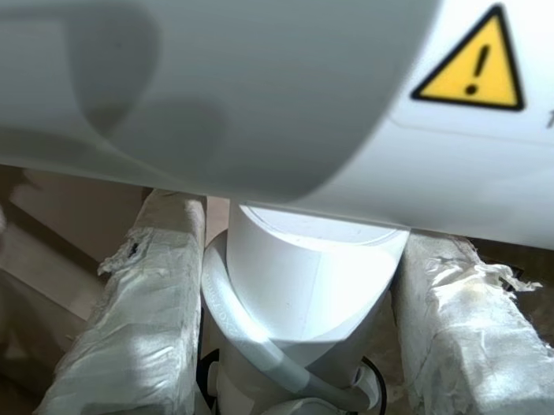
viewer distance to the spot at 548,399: 8.0 centimetres
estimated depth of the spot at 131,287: 9.5 centimetres
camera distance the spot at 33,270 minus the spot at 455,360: 27.4 centimetres
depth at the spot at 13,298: 34.4 centimetres
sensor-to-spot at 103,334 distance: 8.5 centimetres
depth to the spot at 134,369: 8.1 centimetres
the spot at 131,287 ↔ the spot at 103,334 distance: 1.2 centimetres
